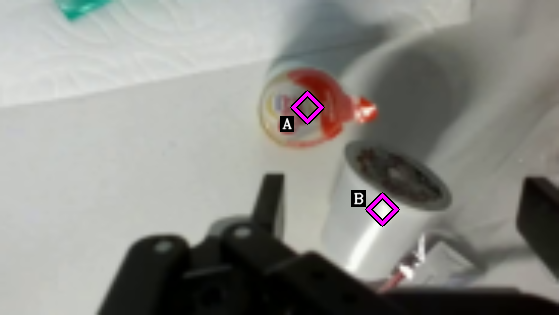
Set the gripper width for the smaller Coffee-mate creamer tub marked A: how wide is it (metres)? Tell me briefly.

Roughly 0.034 metres.

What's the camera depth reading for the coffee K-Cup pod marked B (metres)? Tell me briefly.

Depth: 0.168 metres.

